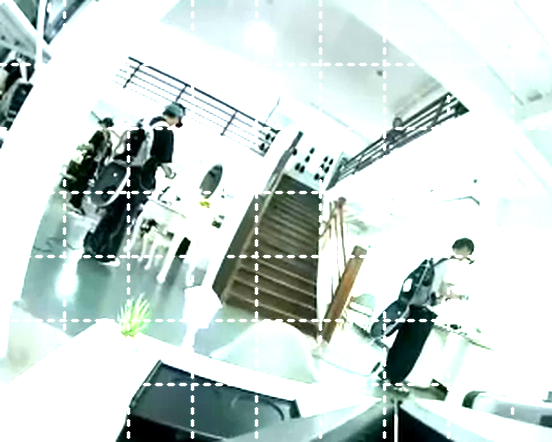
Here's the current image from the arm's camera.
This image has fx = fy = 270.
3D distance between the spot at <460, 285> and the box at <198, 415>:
342.2 centimeters
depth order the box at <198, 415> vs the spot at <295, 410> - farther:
The spot at <295, 410>
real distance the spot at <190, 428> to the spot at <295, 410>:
18.0 centimeters
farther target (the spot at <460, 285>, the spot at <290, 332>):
The spot at <460, 285>
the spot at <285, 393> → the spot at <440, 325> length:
274.6 centimeters
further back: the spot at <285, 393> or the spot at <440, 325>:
The spot at <440, 325>
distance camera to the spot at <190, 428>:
30.0 centimeters
